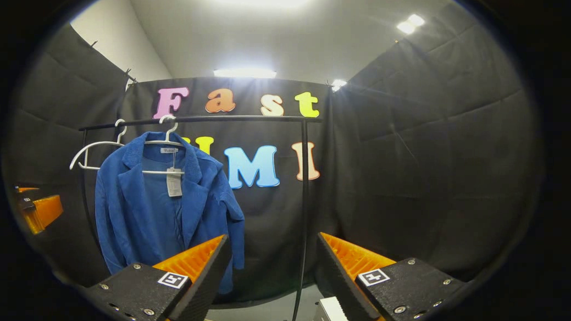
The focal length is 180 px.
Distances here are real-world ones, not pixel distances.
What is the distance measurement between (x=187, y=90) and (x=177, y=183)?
1.057m

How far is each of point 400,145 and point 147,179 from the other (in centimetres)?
104.6

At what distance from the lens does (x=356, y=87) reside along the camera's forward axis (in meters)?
1.082

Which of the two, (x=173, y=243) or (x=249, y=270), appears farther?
(x=249, y=270)

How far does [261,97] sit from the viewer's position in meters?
1.262

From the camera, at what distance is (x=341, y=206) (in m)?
1.120

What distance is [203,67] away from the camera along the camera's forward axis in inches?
89.81

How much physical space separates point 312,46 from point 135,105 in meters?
2.374

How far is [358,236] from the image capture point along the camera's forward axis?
3.092 ft

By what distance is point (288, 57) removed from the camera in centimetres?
229.7

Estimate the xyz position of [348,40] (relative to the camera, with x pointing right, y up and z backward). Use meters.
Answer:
(0.941, 1.897, -1.814)

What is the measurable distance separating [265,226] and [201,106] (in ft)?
3.432

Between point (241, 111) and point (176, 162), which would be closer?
point (176, 162)

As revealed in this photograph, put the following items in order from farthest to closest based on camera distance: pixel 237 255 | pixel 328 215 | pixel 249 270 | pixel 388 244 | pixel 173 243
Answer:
1. pixel 328 215
2. pixel 249 270
3. pixel 388 244
4. pixel 237 255
5. pixel 173 243

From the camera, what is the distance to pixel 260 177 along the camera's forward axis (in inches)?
43.57

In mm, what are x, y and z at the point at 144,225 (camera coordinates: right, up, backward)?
(-366, -198, -320)

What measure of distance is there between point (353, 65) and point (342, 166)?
7.780 feet

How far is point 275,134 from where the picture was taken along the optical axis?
120.5cm

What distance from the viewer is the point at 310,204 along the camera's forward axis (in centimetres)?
115.6

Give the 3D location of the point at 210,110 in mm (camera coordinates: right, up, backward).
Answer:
(-532, 405, -1132)

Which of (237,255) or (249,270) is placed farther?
(249,270)

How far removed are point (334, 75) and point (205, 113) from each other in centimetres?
263.0

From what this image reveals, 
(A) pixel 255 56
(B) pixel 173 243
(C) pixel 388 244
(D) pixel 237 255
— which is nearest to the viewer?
(B) pixel 173 243
